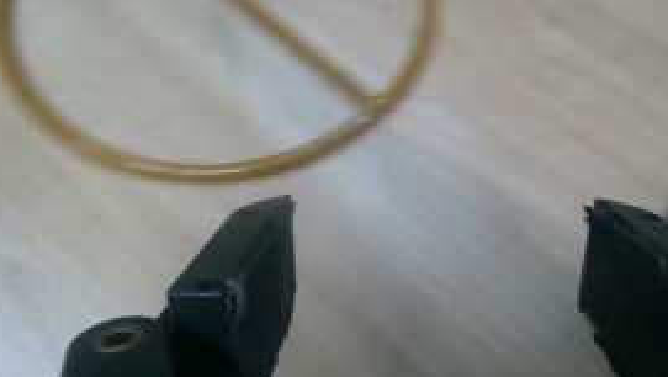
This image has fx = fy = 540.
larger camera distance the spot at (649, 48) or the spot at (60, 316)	the spot at (649, 48)
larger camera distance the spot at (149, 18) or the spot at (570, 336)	the spot at (149, 18)
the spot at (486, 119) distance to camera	18.5 centimetres
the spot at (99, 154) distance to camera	18.0 centimetres
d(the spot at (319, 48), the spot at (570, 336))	13.0 centimetres
